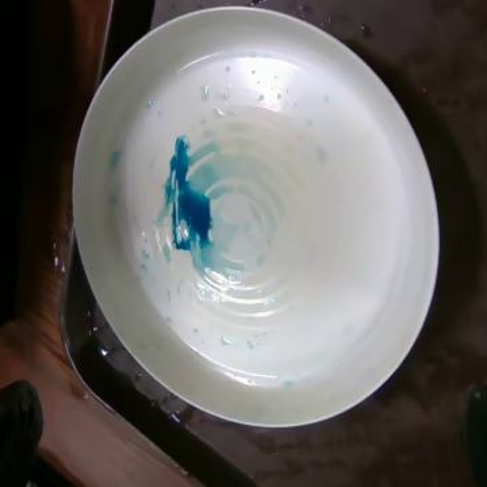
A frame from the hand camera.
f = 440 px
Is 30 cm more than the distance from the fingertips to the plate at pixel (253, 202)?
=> Yes.
